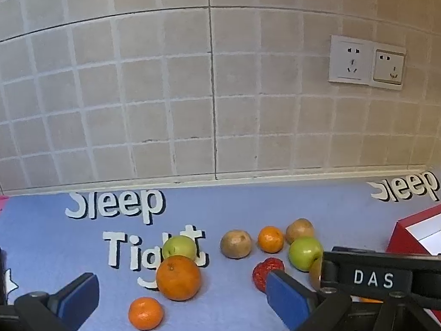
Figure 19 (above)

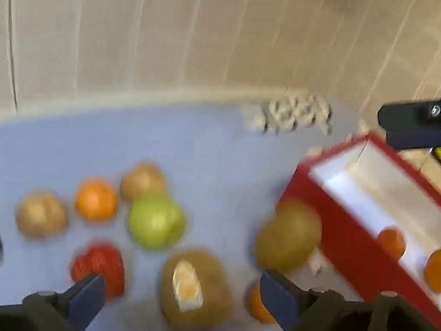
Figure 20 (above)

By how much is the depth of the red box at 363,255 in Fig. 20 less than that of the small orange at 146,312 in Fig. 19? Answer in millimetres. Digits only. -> 90
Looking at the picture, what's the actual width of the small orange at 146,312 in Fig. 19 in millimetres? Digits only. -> 42
